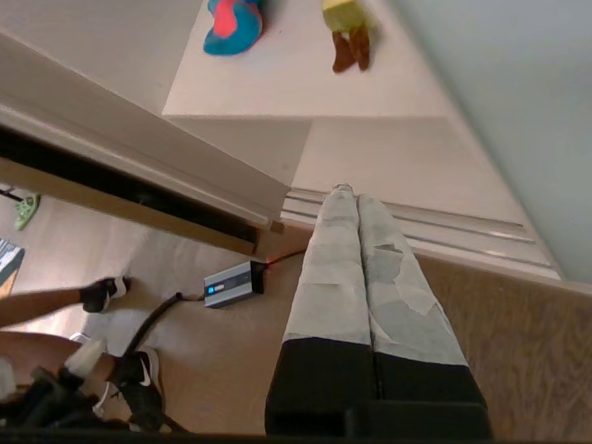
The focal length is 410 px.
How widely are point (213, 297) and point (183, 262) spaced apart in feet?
0.969

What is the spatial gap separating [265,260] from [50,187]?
0.630 metres

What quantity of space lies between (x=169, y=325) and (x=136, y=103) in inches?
36.30

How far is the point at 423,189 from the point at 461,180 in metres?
0.091

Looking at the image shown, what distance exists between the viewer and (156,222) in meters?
1.072

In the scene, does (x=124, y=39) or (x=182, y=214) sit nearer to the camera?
(x=124, y=39)

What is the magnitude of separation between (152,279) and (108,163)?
833 millimetres

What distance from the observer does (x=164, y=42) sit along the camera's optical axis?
0.881m

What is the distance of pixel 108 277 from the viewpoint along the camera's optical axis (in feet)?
6.090

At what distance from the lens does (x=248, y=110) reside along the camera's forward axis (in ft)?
2.329

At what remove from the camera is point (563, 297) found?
2.610 feet

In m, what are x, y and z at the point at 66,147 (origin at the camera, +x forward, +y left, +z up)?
(0.887, 0.486, 0.159)

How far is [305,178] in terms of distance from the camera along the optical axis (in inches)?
47.85

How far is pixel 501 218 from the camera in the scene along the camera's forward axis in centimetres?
83.8

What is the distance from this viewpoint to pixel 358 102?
0.561 m

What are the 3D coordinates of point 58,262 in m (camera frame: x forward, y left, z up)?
(2.272, 1.291, -0.219)

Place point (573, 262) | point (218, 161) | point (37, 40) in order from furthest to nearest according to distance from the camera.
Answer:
point (218, 161) > point (37, 40) > point (573, 262)

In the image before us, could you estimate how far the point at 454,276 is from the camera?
94.4 centimetres

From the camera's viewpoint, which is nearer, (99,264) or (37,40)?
(37,40)

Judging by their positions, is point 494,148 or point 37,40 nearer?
point 494,148

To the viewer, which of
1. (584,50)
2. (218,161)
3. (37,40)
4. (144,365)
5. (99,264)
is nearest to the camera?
(584,50)

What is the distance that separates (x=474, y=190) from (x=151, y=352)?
125.4cm

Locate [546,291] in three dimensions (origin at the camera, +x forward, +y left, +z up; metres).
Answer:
(0.818, -0.523, -0.146)
